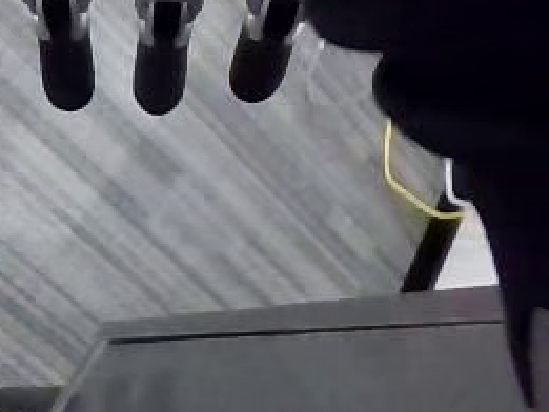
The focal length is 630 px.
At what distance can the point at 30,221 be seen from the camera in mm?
622

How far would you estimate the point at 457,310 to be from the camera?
225mm

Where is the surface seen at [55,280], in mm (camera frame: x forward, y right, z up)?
(632, -225, -77)

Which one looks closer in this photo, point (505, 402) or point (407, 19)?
point (407, 19)

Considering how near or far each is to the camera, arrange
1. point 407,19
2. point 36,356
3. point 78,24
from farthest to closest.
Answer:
point 36,356 → point 78,24 → point 407,19

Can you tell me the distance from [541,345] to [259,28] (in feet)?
0.326

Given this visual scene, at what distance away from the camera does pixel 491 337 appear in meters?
0.207

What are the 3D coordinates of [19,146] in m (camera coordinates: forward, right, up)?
(0.622, -0.260, 0.062)

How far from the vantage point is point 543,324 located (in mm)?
77

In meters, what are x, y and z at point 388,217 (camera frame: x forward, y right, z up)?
(0.946, 0.160, -0.015)

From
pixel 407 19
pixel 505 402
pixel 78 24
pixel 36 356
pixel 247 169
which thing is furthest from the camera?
pixel 247 169

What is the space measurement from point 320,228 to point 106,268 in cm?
31.3

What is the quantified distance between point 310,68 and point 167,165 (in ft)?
0.889

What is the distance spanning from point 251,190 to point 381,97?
730 millimetres

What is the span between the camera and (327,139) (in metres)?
0.889

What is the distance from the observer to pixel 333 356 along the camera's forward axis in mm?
252

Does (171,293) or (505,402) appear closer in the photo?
(505,402)

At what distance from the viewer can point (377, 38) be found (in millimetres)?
64

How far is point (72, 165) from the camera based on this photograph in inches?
25.85

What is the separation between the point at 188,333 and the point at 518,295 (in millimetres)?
280

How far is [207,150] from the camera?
767 millimetres

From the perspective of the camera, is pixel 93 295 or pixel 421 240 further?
pixel 421 240

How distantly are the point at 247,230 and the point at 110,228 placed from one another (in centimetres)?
18.4
